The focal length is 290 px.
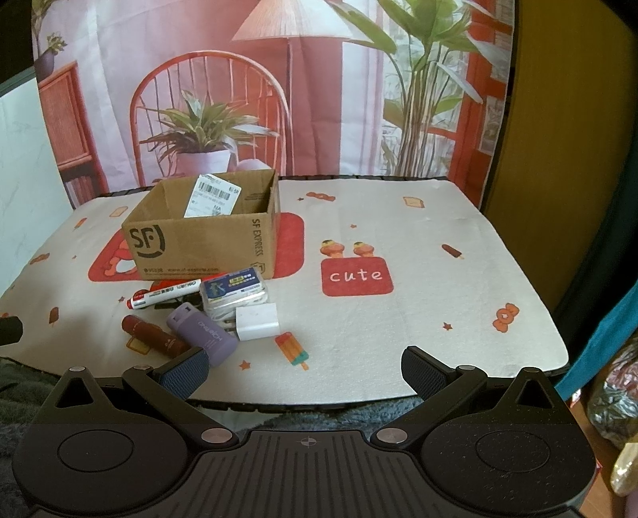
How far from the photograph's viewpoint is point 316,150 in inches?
25.73

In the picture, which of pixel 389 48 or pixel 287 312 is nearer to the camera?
pixel 287 312

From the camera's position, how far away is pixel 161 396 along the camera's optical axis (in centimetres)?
7.1

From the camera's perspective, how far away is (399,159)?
657mm

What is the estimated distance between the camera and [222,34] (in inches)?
17.71

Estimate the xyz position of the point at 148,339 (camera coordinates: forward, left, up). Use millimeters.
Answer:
(328, 192, -75)

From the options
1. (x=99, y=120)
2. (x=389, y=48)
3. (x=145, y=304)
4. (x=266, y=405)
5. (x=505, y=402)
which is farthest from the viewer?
(x=99, y=120)

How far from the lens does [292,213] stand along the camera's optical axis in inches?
21.66

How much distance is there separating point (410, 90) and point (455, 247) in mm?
364

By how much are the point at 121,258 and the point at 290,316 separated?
339 mm

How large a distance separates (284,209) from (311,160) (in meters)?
0.19

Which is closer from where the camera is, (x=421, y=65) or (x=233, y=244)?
(x=233, y=244)

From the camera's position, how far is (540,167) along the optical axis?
47.9cm

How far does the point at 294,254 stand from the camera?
0.46 meters

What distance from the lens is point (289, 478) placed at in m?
0.04

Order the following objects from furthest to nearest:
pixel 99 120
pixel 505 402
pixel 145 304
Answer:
1. pixel 99 120
2. pixel 145 304
3. pixel 505 402

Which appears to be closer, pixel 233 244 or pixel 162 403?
pixel 162 403

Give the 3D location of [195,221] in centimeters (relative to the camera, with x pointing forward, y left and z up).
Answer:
(34.1, 13.3, 6.9)

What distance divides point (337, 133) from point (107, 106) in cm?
59.3

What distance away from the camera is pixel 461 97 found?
20.43 inches

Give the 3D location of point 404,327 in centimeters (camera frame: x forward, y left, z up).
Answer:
(34.0, -11.9, -5.8)

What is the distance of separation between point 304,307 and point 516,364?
27.9 centimetres

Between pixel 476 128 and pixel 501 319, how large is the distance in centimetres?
49.4
